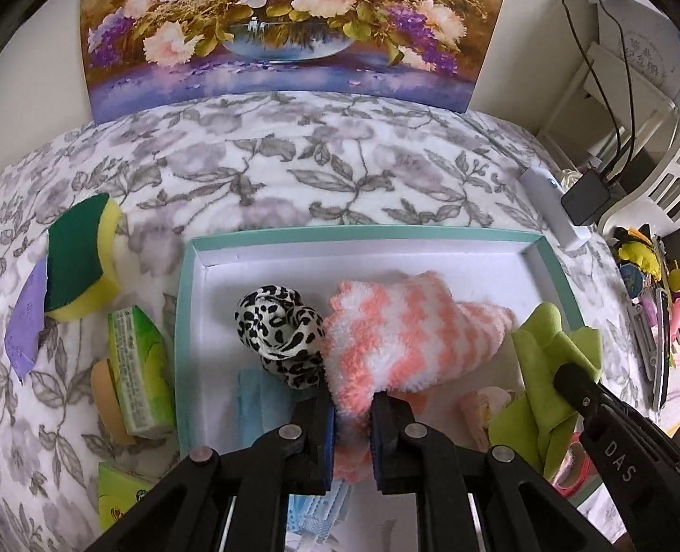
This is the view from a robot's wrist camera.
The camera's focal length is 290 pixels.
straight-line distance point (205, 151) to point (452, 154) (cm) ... 27
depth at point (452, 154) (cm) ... 30
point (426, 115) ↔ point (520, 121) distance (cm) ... 30
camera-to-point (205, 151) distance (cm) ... 24
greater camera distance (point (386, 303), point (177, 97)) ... point (177, 97)
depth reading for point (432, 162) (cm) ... 29
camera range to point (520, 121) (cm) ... 46
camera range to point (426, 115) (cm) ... 35
